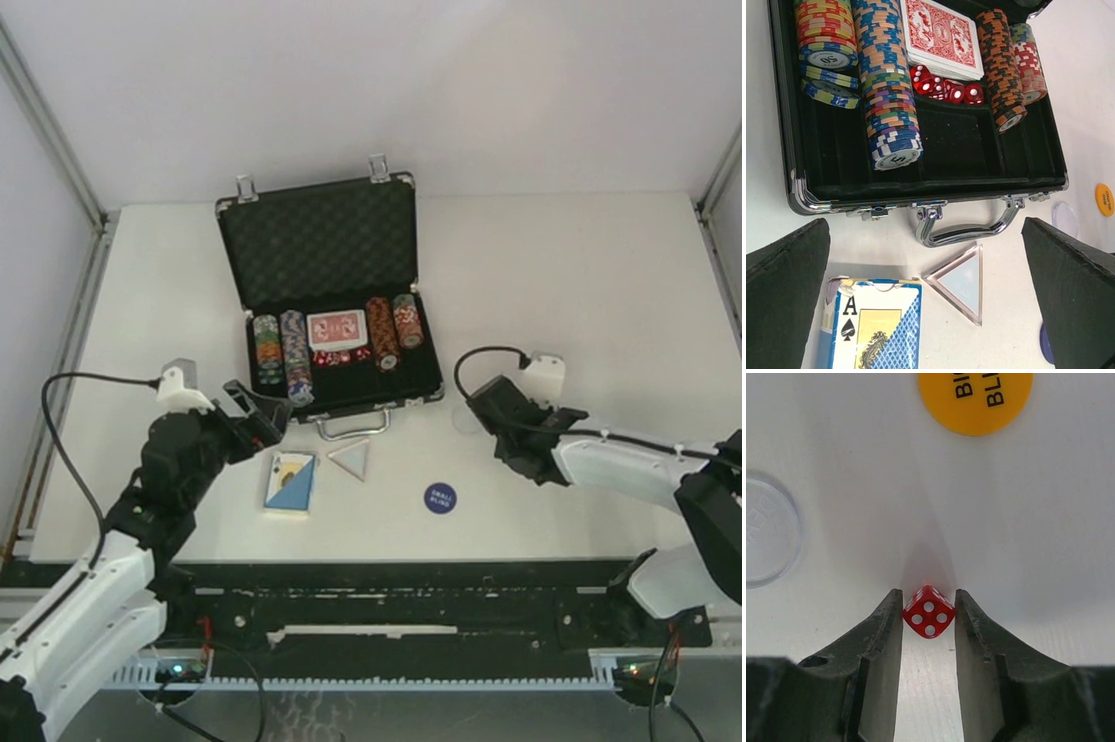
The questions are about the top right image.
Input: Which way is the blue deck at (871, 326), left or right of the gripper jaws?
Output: left
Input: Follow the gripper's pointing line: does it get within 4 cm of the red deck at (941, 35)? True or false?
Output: True.
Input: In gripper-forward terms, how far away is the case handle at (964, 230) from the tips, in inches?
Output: About 3.1 in, forward only.
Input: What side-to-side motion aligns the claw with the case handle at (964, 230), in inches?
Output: Roughly 1.3 in right for the case handle at (964, 230).
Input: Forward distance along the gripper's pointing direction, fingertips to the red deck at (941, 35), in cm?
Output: About 21.7 cm along the axis.
